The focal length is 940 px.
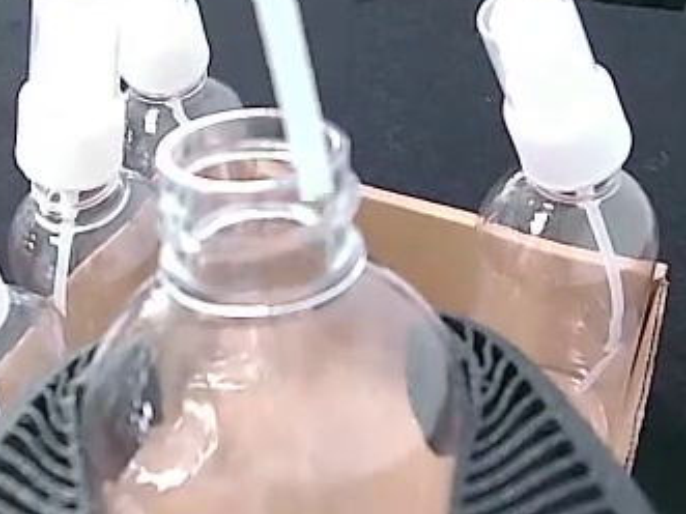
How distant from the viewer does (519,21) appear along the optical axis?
18.0cm

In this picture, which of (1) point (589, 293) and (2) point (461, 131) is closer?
(1) point (589, 293)

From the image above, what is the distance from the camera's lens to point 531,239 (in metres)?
0.213

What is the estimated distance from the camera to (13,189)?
15.00 inches

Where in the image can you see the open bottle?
(262,307)

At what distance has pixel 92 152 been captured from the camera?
0.660 ft

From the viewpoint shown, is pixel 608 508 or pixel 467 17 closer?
pixel 608 508

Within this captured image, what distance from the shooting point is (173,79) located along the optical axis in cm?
23.7

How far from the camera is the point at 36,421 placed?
0.352ft

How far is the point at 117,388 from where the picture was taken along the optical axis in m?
0.110

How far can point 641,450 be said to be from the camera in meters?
0.272

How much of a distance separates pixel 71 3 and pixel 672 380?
0.202 meters

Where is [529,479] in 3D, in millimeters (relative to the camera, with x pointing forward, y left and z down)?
(97, -19, 22)

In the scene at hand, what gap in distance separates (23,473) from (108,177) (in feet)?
0.385

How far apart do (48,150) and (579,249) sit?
118 millimetres

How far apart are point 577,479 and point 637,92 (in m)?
0.302

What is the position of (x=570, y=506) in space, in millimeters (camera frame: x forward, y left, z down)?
(94, -22, 24)

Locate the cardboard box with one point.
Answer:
[647, 316]
